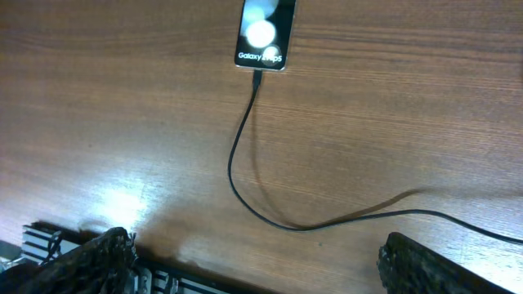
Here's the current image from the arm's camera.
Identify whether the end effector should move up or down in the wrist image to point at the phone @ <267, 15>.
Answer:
up
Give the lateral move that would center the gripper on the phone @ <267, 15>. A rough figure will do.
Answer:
right by 0.01 metres
